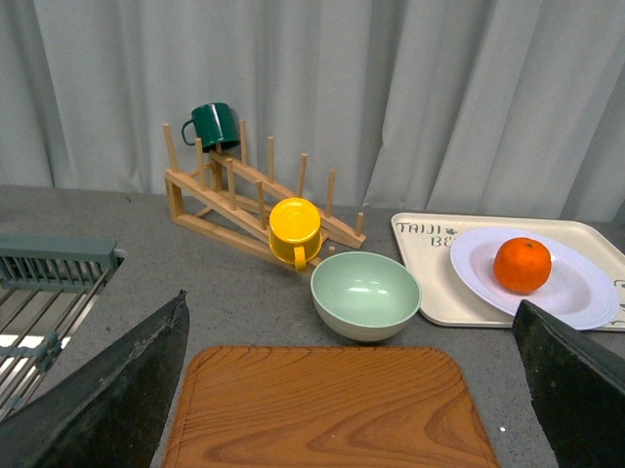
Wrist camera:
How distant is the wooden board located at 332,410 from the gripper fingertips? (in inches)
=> 12.8
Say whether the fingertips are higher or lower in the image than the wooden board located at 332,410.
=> higher
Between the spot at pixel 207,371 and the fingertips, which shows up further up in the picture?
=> the fingertips
